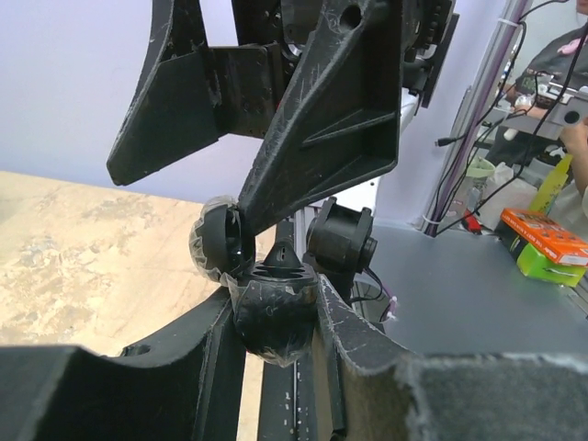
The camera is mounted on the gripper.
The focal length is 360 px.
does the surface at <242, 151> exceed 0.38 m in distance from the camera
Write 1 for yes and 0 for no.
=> 1
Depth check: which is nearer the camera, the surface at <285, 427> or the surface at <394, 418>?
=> surface at <394, 418>
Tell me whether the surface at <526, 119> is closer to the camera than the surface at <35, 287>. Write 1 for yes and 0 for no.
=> 0
